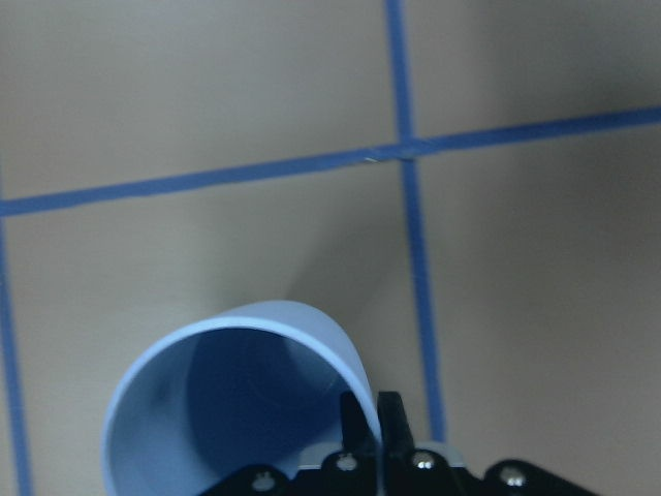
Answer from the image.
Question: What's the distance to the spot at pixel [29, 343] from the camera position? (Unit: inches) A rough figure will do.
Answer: I'd say 11 inches.

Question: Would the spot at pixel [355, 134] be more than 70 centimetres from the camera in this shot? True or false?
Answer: False

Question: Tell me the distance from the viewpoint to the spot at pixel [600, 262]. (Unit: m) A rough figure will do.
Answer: 0.27 metres or so.

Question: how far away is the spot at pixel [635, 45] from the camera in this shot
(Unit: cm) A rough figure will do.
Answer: It's 28 centimetres away.

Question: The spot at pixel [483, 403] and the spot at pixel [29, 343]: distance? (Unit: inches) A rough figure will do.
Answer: Somewhere around 10 inches.

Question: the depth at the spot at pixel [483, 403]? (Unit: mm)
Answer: The camera is 274 millimetres from the spot at pixel [483, 403].

